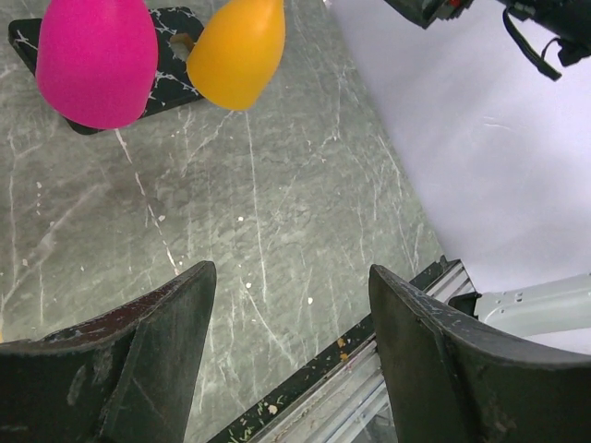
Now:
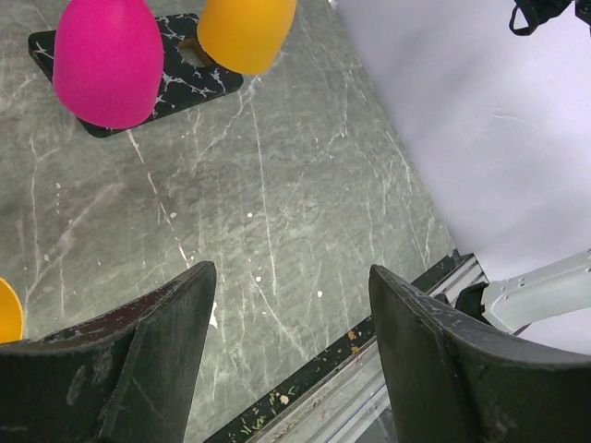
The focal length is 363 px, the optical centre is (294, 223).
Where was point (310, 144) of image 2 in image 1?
[303, 146]
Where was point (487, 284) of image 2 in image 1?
[479, 295]
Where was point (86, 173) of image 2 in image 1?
[70, 172]
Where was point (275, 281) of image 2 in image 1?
[265, 287]
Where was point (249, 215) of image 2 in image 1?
[240, 219]
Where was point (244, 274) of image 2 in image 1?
[234, 280]
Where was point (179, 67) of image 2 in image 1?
[170, 63]
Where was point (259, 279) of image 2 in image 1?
[249, 285]
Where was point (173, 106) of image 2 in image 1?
[163, 104]
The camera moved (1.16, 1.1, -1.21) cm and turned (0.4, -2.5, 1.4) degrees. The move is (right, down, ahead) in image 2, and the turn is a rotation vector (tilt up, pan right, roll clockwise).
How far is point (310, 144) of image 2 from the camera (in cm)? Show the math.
Match in image 1: (303, 146)
Lens distortion: small
With the camera's turn undone = (303, 146) rotated by (-0.4, 2.5, -1.4) degrees = (317, 148)
Shift in x = 317 − 310 = 7 px, too small to triangulate
Estimated depth ≈ 65.8 cm
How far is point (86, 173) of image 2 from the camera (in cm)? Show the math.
Match in image 1: (70, 172)
Lens distortion: small
With the camera's turn undone = (70, 172) rotated by (-0.4, 2.5, -1.4) degrees = (90, 181)
Shift in y = 181 − 173 = 8 px, too small to triangulate
Estimated depth ≈ 41.7 cm
